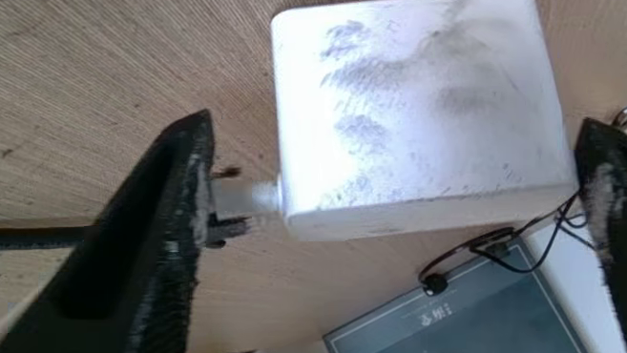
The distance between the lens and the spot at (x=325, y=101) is 4 inches.
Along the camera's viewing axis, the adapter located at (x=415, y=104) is 4 inches out.
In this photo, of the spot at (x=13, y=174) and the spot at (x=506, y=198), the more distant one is the spot at (x=13, y=174).
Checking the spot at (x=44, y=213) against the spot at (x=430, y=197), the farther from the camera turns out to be the spot at (x=44, y=213).
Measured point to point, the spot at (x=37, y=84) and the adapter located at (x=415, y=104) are 3 inches apart.
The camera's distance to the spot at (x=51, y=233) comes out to 7 inches.
